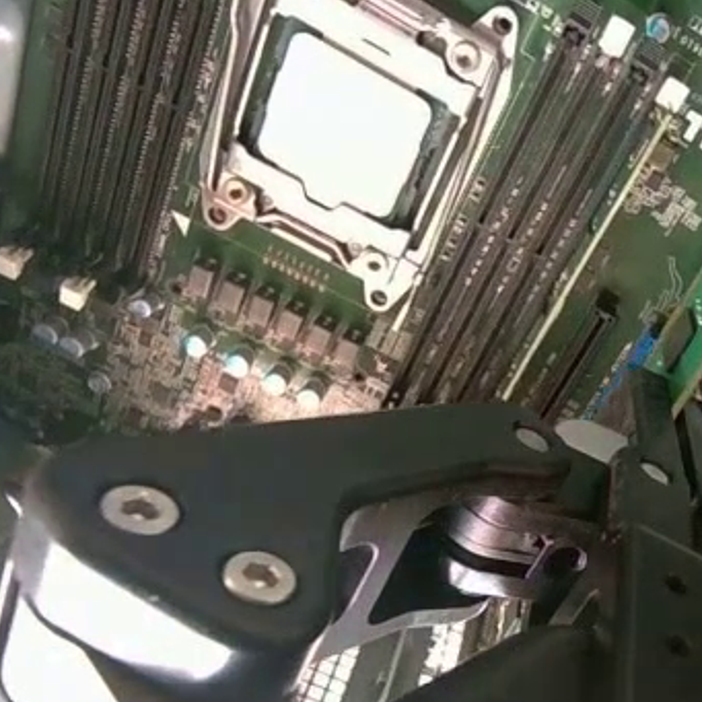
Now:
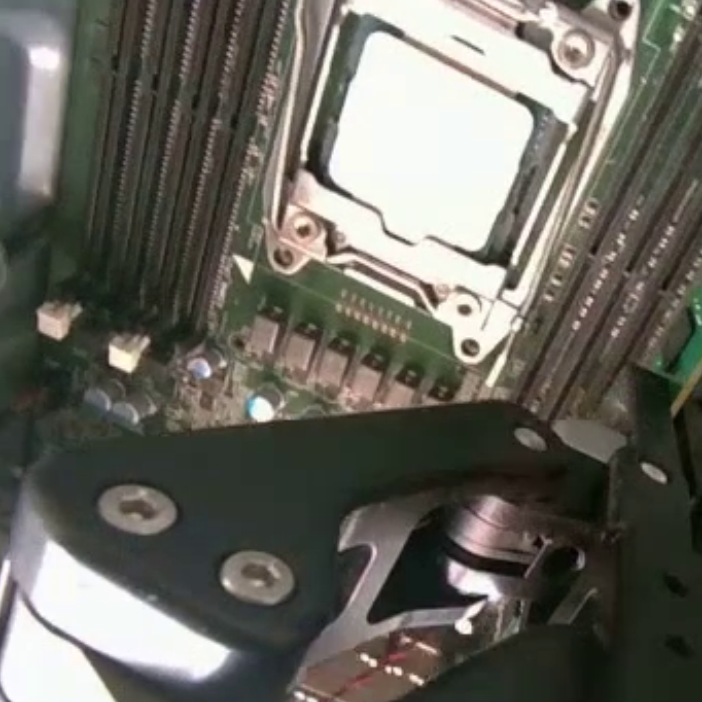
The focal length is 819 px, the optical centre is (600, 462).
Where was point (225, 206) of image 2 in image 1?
[166, 169]
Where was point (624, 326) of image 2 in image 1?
[508, 283]
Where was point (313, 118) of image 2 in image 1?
[245, 99]
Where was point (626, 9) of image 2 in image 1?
[508, 25]
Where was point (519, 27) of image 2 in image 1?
[419, 36]
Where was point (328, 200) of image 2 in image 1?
[257, 169]
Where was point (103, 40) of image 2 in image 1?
[58, 20]
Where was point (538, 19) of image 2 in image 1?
[435, 30]
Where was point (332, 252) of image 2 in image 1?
[260, 213]
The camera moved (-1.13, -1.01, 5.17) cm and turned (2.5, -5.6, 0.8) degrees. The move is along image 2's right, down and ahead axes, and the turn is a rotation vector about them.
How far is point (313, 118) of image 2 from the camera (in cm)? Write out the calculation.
In image 1: (245, 99)
Lens distortion: small
With the camera's turn undone = (245, 99) rotated by (-2.5, 5.6, -0.8) degrees = (337, 157)
Disparity in y = 157 - 118 = 39 px
Pixels from centre = 157 - 462 = -305 px
Depth = (focal length * move down - pixels from centre * move ahead) / disparity = (819 * (-1.01) - (-305) * 5.17) / 39 = (-827.19 - (-1576.85)) / 39 = 749.66 / 39 = 19.2 cm
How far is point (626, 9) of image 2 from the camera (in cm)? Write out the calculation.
In image 1: (508, 25)
Lens distortion: small
With the camera's turn undone = (508, 25) rotated by (-2.5, 5.6, -0.8) degrees = (584, 73)
Disparity in y = 73 - 9 = 64 px
Pixels from centre = 73 - 462 = -389 px
Depth = (focal length * move down - pixels from centre * move ahead) / disparity = (819 * (-1.01) - (-389) * 5.17) / 64 = (-827.19 - (-2011.13)) / 64 = 1183.94 / 64 = 18.5 cm
